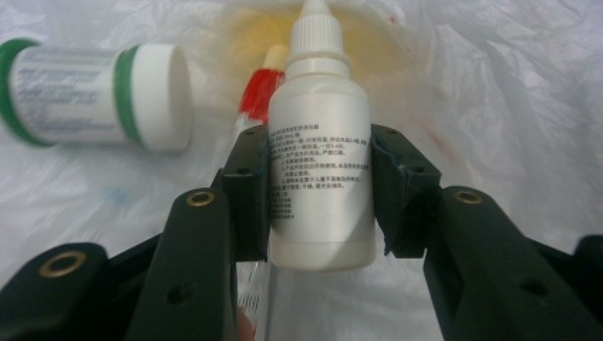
Question: camera distance: the green-banded jar located at (x=95, y=95) less than the red tube located at (x=259, y=93)?
Answer: Yes

Question: camera distance: the spot at pixel (x=353, y=310) less than the dropper bottle located at (x=323, y=162)?
Answer: No

Question: camera distance: the spot at pixel (x=461, y=64) less than the spot at pixel (x=361, y=252)?
Answer: No

